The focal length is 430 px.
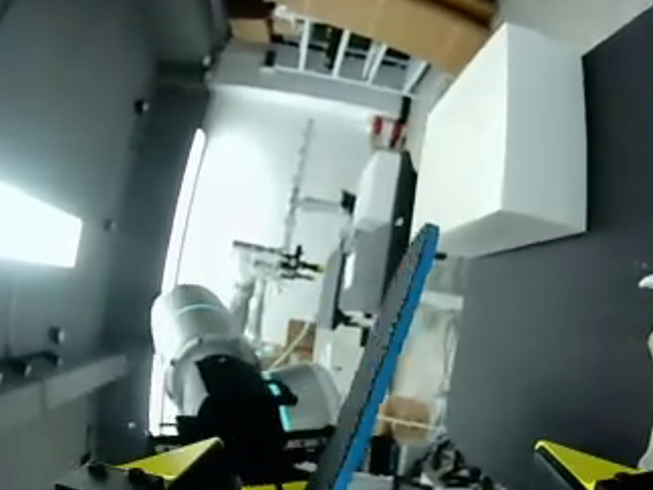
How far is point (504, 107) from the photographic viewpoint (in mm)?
511

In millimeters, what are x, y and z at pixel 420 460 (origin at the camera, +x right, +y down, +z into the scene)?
(517, 1227, 2169)

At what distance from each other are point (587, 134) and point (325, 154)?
4501 millimetres

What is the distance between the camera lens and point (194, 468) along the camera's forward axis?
0.289 feet

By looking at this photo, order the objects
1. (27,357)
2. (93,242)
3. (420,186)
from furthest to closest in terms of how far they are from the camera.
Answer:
1. (93,242)
2. (27,357)
3. (420,186)

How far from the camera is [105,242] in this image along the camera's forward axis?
4338 millimetres

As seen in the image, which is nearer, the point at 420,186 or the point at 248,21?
the point at 420,186

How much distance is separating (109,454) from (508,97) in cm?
538.5

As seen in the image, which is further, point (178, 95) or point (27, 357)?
point (178, 95)

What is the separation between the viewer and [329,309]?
312.3 cm

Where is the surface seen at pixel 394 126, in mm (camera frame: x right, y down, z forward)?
(771, -1427, 4907)

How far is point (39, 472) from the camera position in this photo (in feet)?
9.687

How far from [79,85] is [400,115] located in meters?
3.510

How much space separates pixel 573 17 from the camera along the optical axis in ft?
5.697

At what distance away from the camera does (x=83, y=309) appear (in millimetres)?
3977

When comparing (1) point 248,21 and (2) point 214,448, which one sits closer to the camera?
(2) point 214,448

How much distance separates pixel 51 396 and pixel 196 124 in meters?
3.330

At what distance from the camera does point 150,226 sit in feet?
15.108

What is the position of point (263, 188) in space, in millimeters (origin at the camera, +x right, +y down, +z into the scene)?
(-730, -650, 4832)

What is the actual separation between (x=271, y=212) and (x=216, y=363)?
450.8cm

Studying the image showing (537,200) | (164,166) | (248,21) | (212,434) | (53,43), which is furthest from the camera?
(164,166)

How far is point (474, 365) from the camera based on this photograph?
762 mm

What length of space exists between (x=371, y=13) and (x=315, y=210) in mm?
1942
